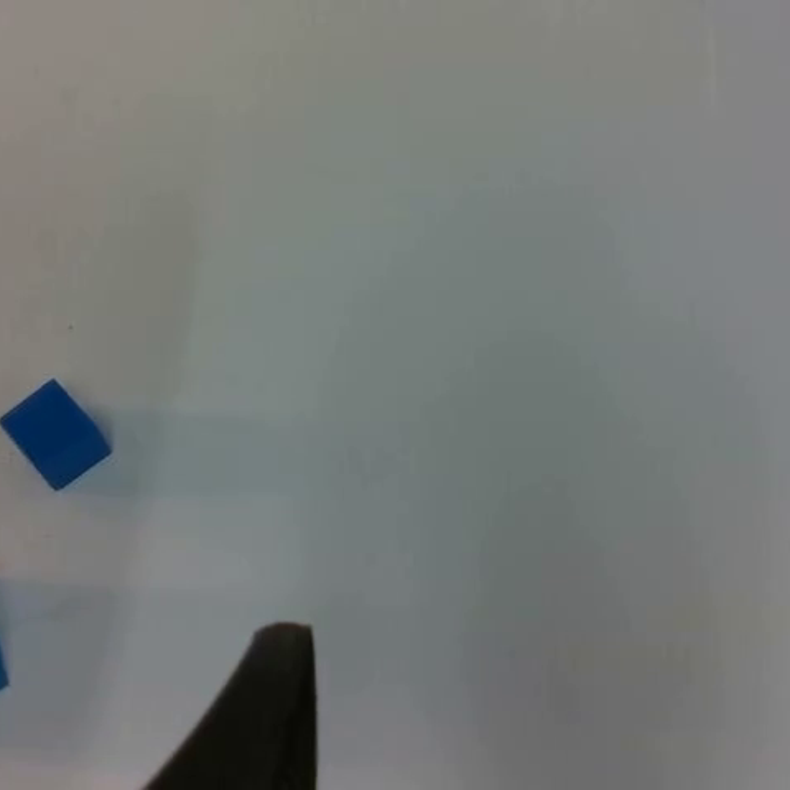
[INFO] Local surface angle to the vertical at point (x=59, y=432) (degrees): 89 deg
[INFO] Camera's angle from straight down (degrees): 27 deg
